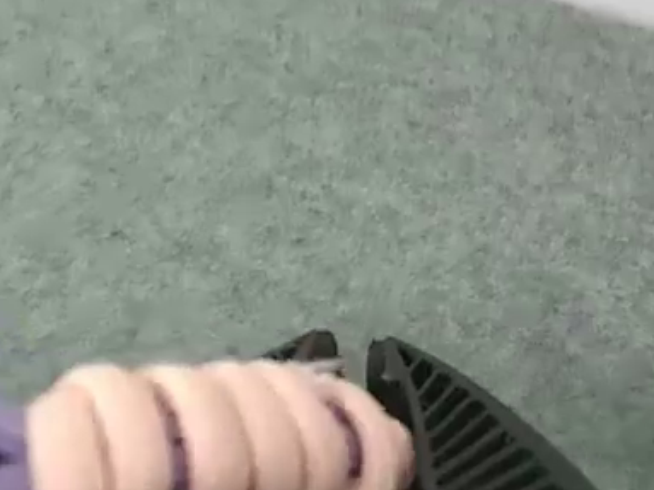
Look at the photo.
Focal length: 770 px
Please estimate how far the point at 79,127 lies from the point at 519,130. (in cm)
19.7cm.
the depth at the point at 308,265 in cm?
32.0cm.
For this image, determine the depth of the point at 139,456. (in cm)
8.4cm.
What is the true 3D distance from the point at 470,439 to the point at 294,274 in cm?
21.6cm.
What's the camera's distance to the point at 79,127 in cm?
35.1cm.
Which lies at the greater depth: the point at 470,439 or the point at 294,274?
The point at 294,274.
